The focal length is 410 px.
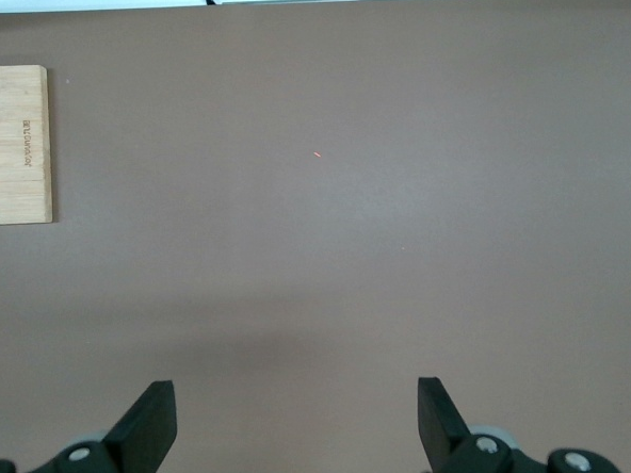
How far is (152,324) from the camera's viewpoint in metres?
0.641

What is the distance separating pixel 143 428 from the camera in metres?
0.124

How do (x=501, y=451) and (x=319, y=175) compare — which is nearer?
(x=501, y=451)

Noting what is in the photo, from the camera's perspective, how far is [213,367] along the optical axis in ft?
2.095

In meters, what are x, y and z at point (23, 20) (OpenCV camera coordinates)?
(-0.456, -0.338, 0.650)

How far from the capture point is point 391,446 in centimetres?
63.2

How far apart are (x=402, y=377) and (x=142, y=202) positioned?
48.5 centimetres

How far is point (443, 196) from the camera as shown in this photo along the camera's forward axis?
0.634 m

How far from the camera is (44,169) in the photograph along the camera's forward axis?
2.095 ft

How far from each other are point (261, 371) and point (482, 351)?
0.343m

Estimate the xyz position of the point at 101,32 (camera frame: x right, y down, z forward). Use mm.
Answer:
(-335, -320, 648)

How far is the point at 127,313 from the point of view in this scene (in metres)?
0.643

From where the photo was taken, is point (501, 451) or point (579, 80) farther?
point (579, 80)

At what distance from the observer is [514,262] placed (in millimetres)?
631

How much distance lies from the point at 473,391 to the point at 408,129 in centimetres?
41.9

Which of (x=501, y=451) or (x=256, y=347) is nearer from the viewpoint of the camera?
(x=501, y=451)

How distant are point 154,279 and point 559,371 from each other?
2.115 feet

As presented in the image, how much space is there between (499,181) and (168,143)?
517 mm

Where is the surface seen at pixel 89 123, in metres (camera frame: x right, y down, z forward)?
(-0.353, -0.177, 0.647)

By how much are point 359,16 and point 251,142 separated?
260 millimetres

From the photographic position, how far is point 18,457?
25.25 inches
